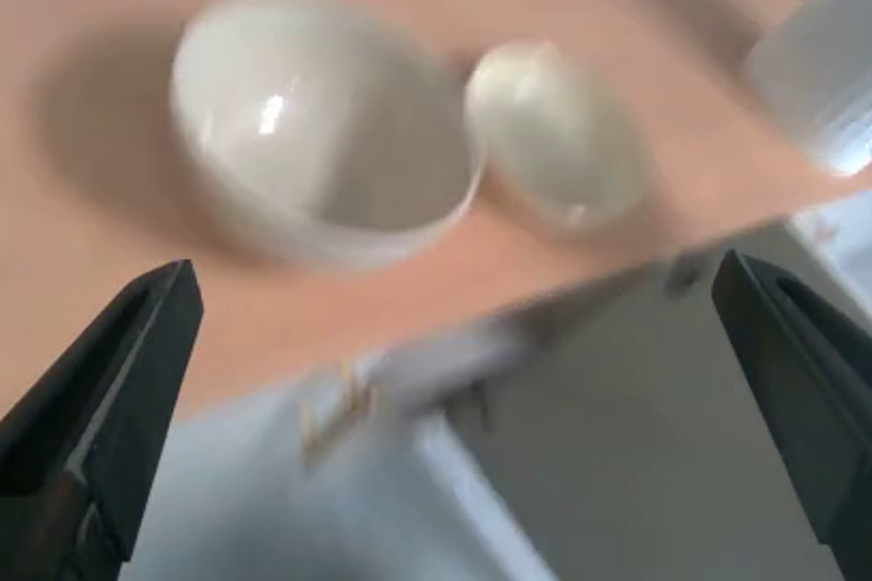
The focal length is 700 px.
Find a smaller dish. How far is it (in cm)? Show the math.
Position in the image: (551, 121)
Edge pixels: (514, 44), (598, 225)
Size in pixels = sqrt((598 - 514)^2 + (225 - 44)^2) = 200 px
Real size: about 13.7 cm
Distance from the camera = focal length * real size / size in pixels = 700 * 13.7 / 200 = 48.0 cm
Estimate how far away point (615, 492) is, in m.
0.920
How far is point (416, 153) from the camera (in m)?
0.367
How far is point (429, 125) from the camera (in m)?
0.366
